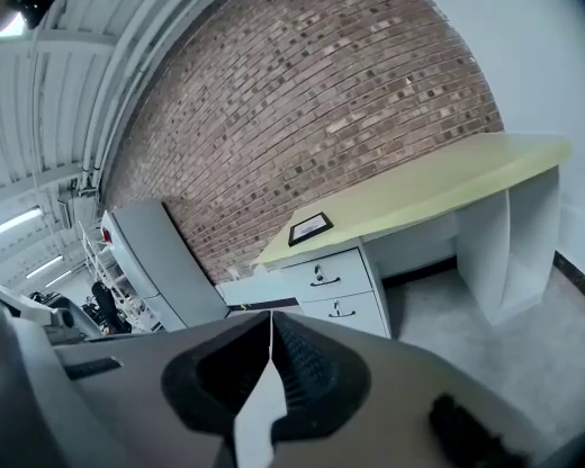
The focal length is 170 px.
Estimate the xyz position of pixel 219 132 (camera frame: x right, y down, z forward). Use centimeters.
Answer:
(-50.2, -73.1, 103.4)

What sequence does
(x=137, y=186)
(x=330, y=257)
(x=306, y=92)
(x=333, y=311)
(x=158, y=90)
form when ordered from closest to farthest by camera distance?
(x=330, y=257)
(x=333, y=311)
(x=306, y=92)
(x=158, y=90)
(x=137, y=186)

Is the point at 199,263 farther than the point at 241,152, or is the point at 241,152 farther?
the point at 199,263

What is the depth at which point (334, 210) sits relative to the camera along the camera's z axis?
0.692 metres

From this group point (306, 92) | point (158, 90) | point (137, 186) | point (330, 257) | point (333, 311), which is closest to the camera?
point (330, 257)

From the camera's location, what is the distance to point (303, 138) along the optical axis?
0.929 metres

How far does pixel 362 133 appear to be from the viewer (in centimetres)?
83.2

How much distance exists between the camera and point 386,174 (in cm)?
81.1

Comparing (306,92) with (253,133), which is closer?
(306,92)

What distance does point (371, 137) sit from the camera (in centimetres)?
83.0

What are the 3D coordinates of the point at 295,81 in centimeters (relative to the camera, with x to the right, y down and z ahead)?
(4.1, -87.9, 79.0)

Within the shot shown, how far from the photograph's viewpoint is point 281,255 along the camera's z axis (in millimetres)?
545

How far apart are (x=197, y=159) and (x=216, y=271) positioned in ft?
3.685

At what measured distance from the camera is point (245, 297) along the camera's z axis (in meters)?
1.618

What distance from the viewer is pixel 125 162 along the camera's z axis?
146.2cm

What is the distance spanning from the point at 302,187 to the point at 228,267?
1050 millimetres

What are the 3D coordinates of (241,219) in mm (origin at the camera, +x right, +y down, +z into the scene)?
(-400, -110, 1292)

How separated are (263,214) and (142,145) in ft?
5.209

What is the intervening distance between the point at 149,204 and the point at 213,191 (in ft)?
2.498

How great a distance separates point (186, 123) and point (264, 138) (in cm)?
73.7

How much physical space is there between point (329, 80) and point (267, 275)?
1446 millimetres

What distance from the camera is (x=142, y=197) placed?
1.588 meters

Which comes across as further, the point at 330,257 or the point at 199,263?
the point at 199,263
